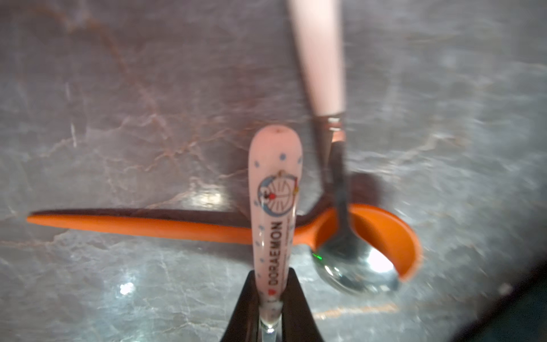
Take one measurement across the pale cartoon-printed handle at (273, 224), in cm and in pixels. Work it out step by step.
Real span ≈ 1.4 cm
Opposite edges: (251, 223), (294, 225)
Span in the image = sqrt((294 - 251)^2 + (225 - 223)^2) = 43 px
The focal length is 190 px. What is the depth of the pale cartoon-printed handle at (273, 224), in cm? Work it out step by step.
Distance = focal length * real span / span in the image = 190 * 1.4 / 43 = 6.2 cm
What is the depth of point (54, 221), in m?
0.092
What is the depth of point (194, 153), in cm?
8.3
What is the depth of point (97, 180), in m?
0.087
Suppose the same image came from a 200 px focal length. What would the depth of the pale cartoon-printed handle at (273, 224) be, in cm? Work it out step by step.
Distance = focal length * real span / span in the image = 200 * 1.4 / 43 = 6.5 cm
